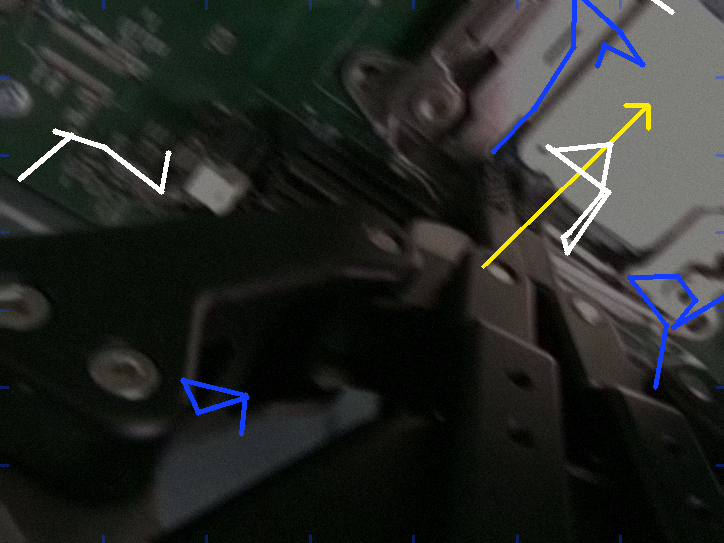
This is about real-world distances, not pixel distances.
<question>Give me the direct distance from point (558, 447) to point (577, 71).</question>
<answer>Approx. 3 inches</answer>
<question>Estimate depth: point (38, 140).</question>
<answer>Approx. 6 inches</answer>
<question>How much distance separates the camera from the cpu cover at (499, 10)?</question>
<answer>Approx. 5 inches</answer>
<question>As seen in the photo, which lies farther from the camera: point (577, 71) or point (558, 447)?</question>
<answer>Point (577, 71)</answer>
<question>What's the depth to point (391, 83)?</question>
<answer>Approx. 6 inches</answer>
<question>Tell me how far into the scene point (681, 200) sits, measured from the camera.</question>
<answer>Approx. 6 inches</answer>
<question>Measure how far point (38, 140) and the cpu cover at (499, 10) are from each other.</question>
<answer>Approx. 4 inches</answer>
